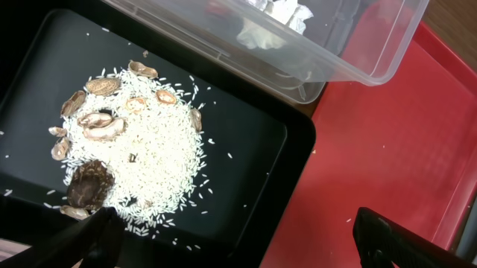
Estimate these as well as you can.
Lining up the fingers on the shallow black rectangular tray seen at (52,56) means moving them 15.6 cm to the left and 4.3 cm up.
The fingertips would draw even with the red serving tray seen at (391,164) after a forward move of 19.9 cm.
Measured sideways from the fingers, the position of the red serving tray seen at (391,164) is 20.4 cm to the right.
